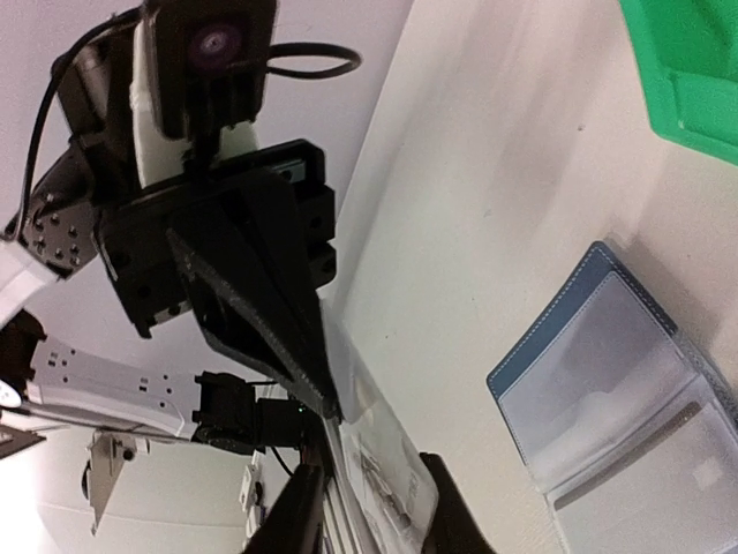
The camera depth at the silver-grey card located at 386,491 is 8.1 cm.
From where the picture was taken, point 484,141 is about 26.1 cm away.
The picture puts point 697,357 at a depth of 11.2 cm.
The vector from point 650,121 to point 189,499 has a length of 147.4 cm.
